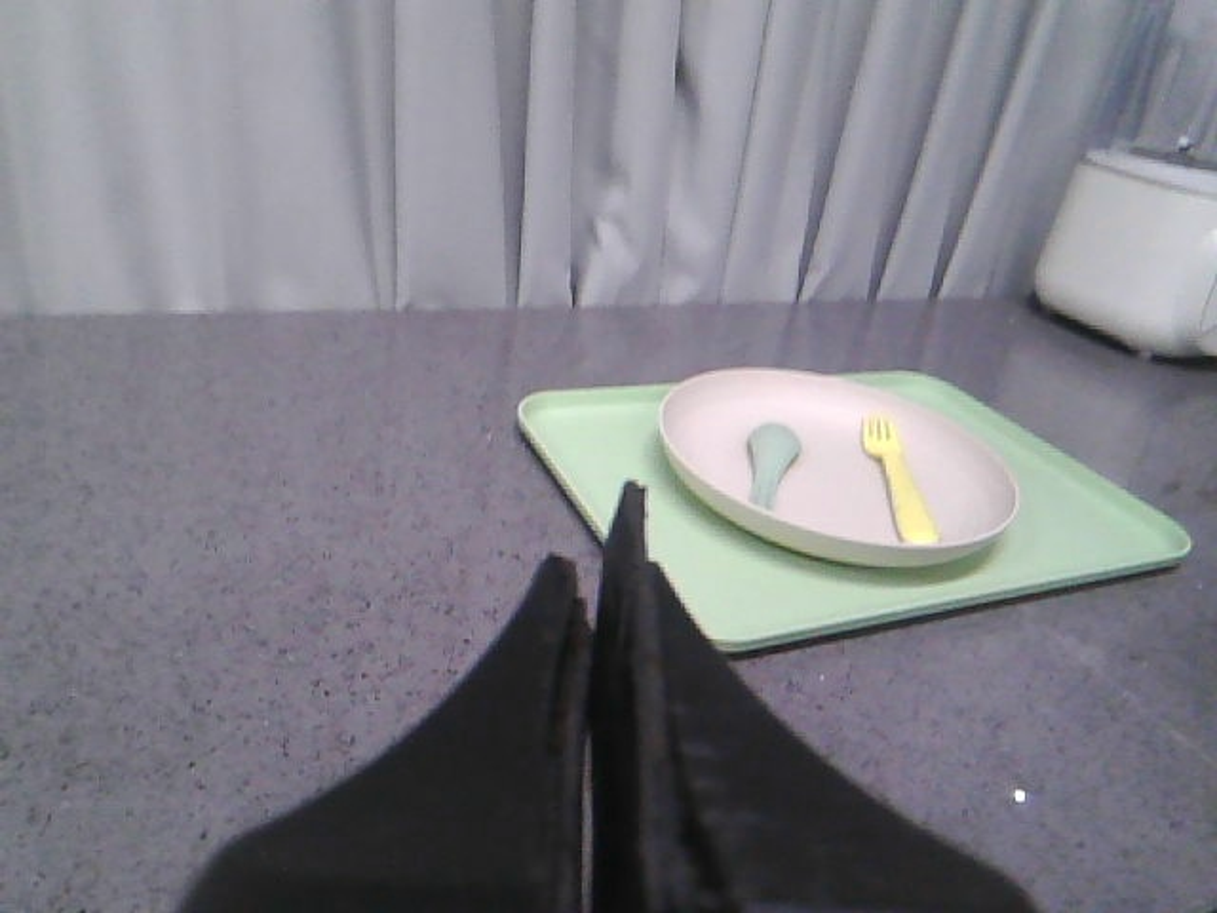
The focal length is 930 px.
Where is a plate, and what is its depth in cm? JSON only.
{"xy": [830, 512], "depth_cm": 56.7}
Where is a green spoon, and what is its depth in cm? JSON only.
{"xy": [774, 447], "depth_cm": 60.7}
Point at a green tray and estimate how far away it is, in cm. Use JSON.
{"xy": [753, 594], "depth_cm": 48.5}
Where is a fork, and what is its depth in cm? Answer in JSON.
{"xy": [881, 438], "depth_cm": 65.8}
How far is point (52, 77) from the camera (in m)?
0.63
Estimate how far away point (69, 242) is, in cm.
67.7
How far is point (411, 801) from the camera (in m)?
0.07
